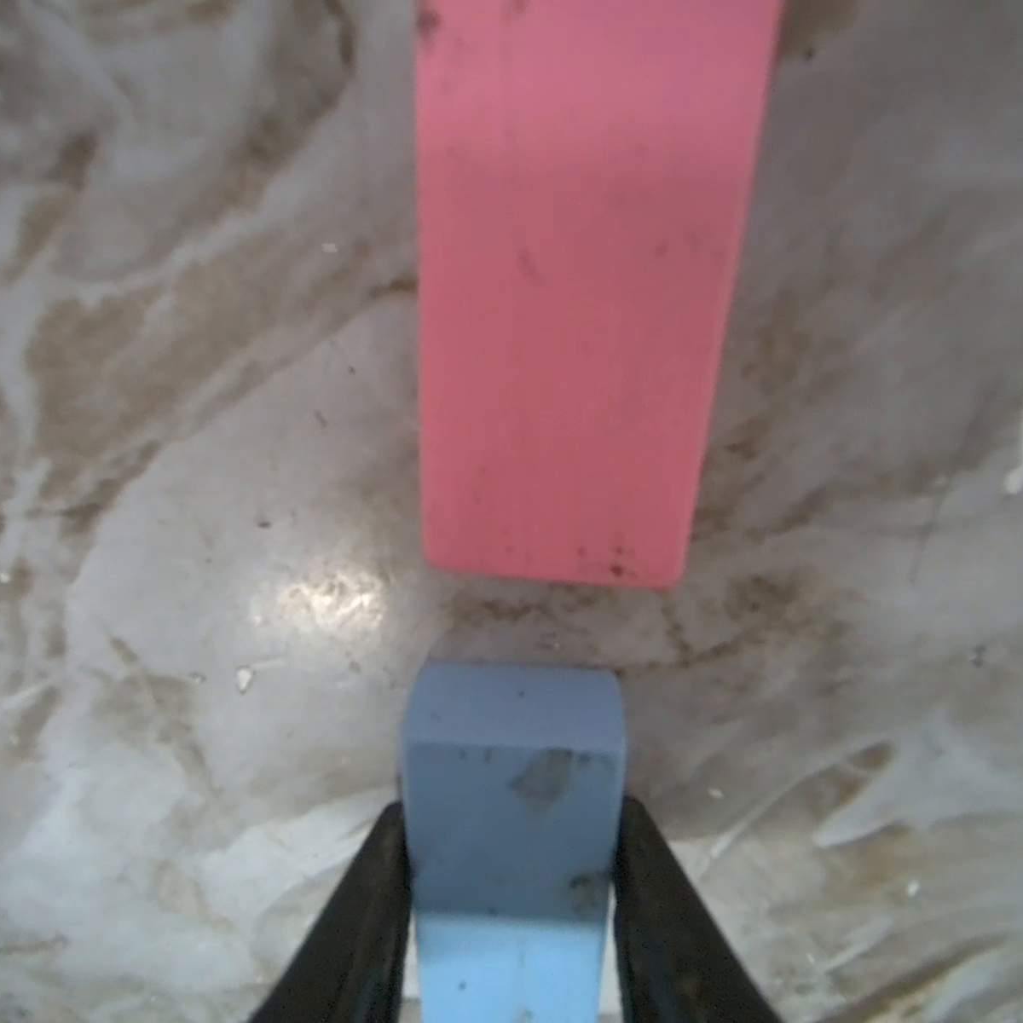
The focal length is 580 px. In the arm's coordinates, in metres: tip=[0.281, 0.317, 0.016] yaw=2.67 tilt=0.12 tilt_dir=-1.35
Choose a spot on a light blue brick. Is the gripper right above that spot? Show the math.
Light blue brick: at (514, 798)
Where the gripper would land: (518, 834)
Error right in the image ≈ 0.000 m
Error up in the image ≈ 0.020 m
Image right, in the arm's axes = (cos(yaw), sin(yaw)) = (cos(2.67), sin(2.67)) = (-0.891, 0.454)
Image up, in the arm's axes = (-sin(yaw), cos(yaw)) = (-0.454, -0.891)
Move = error right * image right + error up * image up = 0.000 * (-0.891, 0.454) + 0.020 * (-0.454, -0.891) = (-0.009, -0.018) m
Goal = tip + move = (0.281, 0.317) + (-0.009, -0.018) = (0.272, 0.299) m
Distance to move = sqrt((-0.009)^2 + (-0.018)^2) = 0.02012 m
Lined up (within 0.02 m)? 0.02012 >= 0.02, so no
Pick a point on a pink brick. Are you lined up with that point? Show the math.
Pink brick: at (580, 292)
Where the gripper would land: (518, 834)
Error right in the image ≈ 0.006 m
Error up in the image ≈ 0.079 m
Image right, in the arm's axes = (cos(yaw), sin(yaw)) = (cos(2.67), sin(2.67)) = (-0.891, 0.454)
Image up, in the arm's axes = (-sin(yaw), cos(yaw)) = (-0.454, -0.891)
Move = error right * image right + error up * image up = 0.006 * (-0.891, 0.454) + 0.079 * (-0.454, -0.891) = (-0.041, -0.068) m
Goal = tip + move = (0.281, 0.317) + (-0.041, -0.068) = (0.240, 0.249) m
Distance to move = sqrt((-0.041)^2 + (-0.068)^2) = 0.079 m
Lined up (within 0.02 m)? 0.079 >= 0.02, so no
